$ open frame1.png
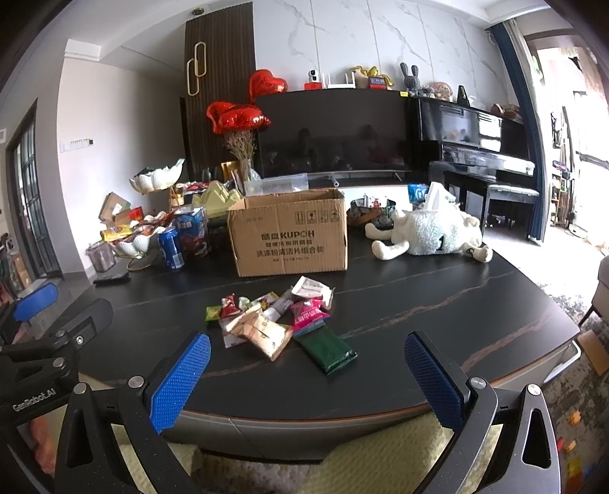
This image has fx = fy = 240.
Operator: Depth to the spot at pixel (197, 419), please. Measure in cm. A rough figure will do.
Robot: The spot at pixel (197, 419) appears at a camera distance of 21 centimetres.
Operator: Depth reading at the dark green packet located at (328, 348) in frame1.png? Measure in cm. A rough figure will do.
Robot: The camera's distance to the dark green packet located at (328, 348) in frame1.png comes out to 29 centimetres.
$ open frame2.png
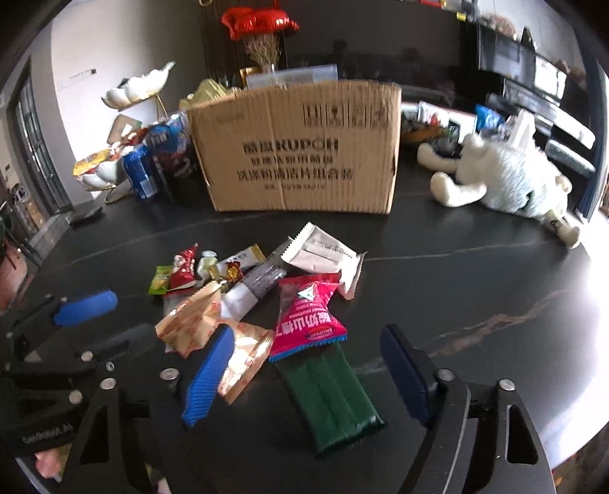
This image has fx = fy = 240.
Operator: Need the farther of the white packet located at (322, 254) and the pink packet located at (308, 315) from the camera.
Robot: Of the two, the white packet located at (322, 254) and the pink packet located at (308, 315), the farther is the white packet.
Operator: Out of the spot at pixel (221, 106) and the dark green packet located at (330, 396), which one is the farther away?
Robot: Checking the spot at pixel (221, 106) against the dark green packet located at (330, 396), the farther from the camera turns out to be the spot at pixel (221, 106).
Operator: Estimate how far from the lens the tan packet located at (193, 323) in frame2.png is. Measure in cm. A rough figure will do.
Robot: Looking through the camera, the tan packet located at (193, 323) in frame2.png is about 15 centimetres away.
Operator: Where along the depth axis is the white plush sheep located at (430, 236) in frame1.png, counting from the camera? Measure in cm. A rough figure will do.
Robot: The white plush sheep located at (430, 236) in frame1.png lies at roughly 49 centimetres from the camera.
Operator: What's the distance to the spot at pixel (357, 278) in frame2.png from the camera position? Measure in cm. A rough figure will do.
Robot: The spot at pixel (357, 278) in frame2.png appears at a camera distance of 20 centimetres.
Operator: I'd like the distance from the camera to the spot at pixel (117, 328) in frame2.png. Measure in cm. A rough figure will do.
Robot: The distance from the camera to the spot at pixel (117, 328) in frame2.png is 19 centimetres.
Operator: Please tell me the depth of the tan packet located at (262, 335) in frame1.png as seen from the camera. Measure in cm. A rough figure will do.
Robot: The camera sees the tan packet located at (262, 335) in frame1.png at a depth of 30 centimetres.
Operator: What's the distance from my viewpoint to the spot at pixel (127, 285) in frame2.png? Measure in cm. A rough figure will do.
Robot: From where the picture was taken, the spot at pixel (127, 285) in frame2.png is about 24 centimetres away.
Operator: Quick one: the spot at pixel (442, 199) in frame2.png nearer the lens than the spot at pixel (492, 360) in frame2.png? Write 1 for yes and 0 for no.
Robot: 0
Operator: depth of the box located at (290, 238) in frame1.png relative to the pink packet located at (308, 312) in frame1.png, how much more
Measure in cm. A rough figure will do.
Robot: The box located at (290, 238) in frame1.png sits deeper in the scene than the pink packet located at (308, 312) in frame1.png, by 12 centimetres.
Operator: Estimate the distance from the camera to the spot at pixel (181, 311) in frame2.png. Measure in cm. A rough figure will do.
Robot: The camera sees the spot at pixel (181, 311) in frame2.png at a depth of 16 centimetres.
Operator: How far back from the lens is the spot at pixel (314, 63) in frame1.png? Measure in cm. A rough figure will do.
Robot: The depth of the spot at pixel (314, 63) in frame1.png is 154 centimetres.
